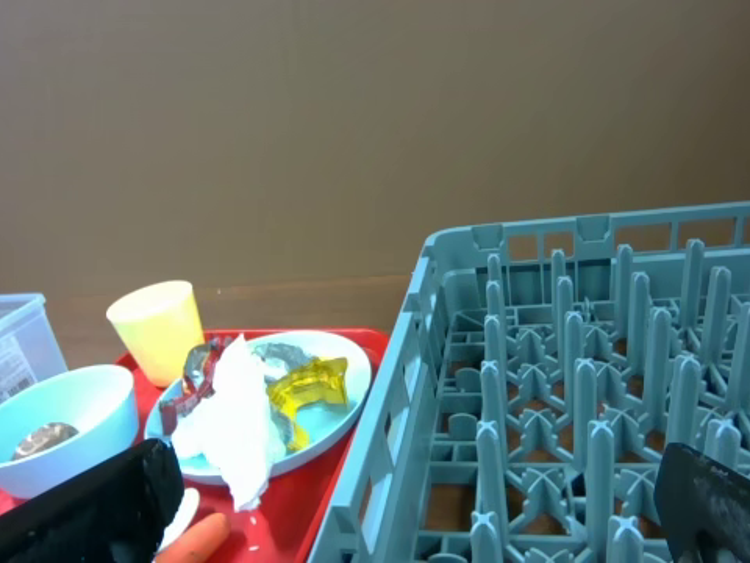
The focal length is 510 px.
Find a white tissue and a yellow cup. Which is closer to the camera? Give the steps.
White tissue: at (228, 432), depth ~ 33.9 cm
Yellow cup: at (153, 315), depth ~ 44.4 cm
Comparison: 33.9 < 44.4
Closer: white tissue
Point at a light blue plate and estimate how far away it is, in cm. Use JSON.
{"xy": [327, 421], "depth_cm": 38.3}
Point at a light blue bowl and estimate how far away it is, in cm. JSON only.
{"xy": [83, 399], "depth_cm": 42.6}
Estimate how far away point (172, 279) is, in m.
0.723
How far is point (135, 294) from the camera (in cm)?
48.4
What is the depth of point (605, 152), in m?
0.558
